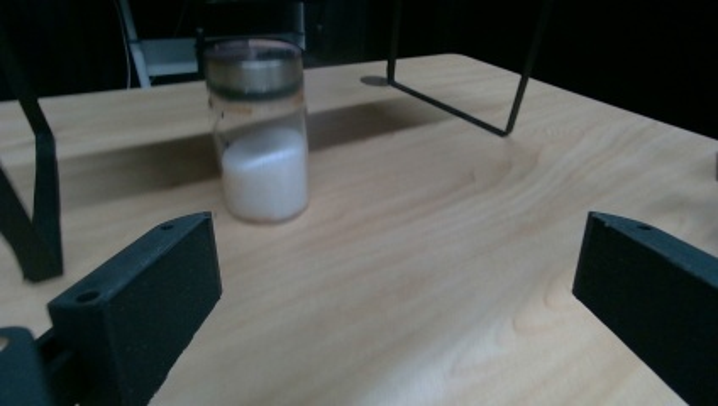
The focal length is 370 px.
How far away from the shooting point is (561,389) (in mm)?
189

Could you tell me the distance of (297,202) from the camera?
28.9 cm

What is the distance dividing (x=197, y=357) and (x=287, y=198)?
129 mm

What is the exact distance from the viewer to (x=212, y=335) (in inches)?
7.84

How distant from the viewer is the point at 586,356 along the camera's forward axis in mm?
207

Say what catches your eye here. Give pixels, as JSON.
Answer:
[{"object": "jar", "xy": [261, 144]}]

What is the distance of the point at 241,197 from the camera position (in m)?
0.28

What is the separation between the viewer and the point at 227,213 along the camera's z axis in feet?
0.95

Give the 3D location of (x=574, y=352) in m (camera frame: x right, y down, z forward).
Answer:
(0.123, 0.085, 0.208)

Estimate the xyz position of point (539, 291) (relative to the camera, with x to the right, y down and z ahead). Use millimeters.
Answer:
(121, 59, 246)

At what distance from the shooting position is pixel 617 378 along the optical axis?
19.7 centimetres

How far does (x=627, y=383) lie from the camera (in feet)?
0.64
